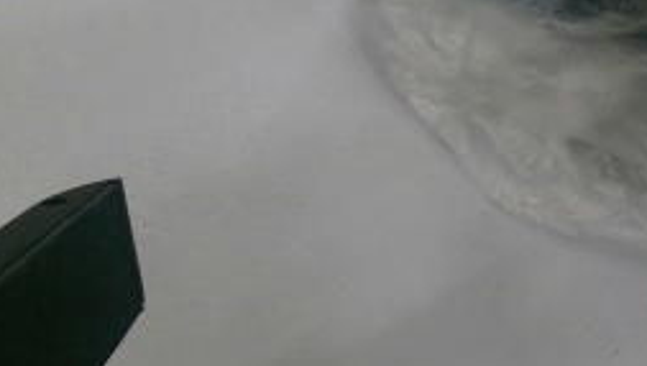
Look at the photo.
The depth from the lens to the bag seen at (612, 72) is 20.5 centimeters.
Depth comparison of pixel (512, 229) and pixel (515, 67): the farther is pixel (515, 67).
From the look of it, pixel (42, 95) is 19.0 centimeters from the camera.
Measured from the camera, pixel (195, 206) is 16.6 centimeters away.
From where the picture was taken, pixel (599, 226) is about 16.8 centimeters away.
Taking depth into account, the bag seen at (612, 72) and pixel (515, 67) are 3.7 centimeters apart.
